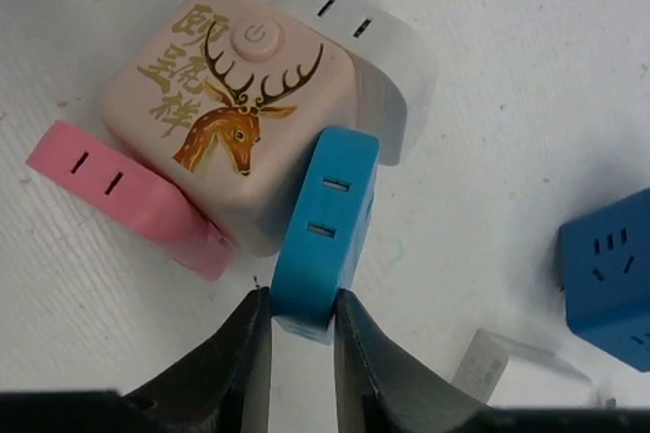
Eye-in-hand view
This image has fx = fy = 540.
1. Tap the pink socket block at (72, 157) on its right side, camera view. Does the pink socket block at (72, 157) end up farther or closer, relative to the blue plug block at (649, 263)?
Farther
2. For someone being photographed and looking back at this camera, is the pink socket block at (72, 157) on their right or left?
Right
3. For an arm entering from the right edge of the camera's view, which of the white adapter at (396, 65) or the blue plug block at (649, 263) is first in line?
The blue plug block
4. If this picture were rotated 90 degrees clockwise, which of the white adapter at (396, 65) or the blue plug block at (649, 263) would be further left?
The blue plug block
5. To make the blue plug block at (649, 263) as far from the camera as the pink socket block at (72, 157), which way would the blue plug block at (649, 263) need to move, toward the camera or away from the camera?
Toward the camera
